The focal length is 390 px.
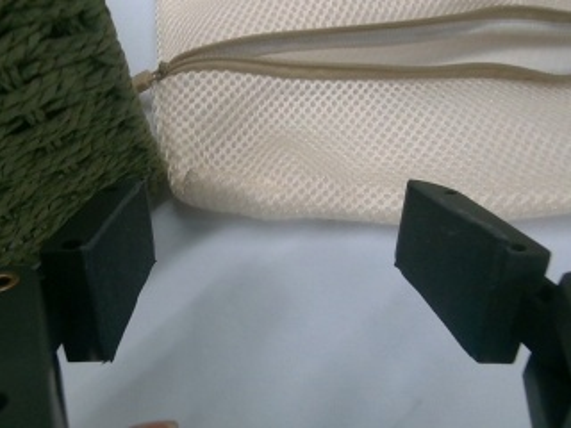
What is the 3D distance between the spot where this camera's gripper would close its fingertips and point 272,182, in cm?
4.2

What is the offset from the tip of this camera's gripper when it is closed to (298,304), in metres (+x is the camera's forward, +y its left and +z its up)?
(0.032, -0.010, -0.037)

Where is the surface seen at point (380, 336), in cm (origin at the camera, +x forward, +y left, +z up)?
(13.7, -3.2, -4.2)

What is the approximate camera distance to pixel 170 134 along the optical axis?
6.00 inches

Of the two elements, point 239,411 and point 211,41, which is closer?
point 239,411

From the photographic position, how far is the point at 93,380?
0.120 m

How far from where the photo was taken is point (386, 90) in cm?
18.3

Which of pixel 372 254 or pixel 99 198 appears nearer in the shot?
pixel 99 198

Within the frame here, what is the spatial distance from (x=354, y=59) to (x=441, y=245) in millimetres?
122

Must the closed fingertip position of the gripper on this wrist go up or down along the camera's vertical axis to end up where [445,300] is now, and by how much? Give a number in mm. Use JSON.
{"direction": "down", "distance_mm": 24}

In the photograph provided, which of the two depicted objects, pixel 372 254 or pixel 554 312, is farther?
pixel 372 254

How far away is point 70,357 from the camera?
0.074 m

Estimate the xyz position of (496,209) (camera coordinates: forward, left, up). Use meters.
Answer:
(0.157, -0.081, 0.002)

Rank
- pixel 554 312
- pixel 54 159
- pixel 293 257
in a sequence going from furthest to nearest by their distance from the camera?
pixel 293 257, pixel 54 159, pixel 554 312

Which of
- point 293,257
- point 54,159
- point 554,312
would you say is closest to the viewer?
point 554,312

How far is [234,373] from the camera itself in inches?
4.96

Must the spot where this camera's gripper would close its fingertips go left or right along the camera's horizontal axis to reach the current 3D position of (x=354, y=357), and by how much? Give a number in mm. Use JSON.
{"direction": "right", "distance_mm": 28}

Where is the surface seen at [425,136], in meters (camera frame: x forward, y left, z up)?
(0.175, -0.060, 0.034)

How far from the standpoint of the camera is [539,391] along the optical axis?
0.069m

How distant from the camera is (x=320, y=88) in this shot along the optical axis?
0.580 ft

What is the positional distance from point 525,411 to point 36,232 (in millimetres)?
171

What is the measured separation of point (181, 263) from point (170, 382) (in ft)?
0.136

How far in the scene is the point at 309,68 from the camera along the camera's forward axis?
0.177 m

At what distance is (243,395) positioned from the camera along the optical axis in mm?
123

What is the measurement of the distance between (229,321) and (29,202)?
7.6cm

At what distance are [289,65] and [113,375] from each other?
0.468 ft
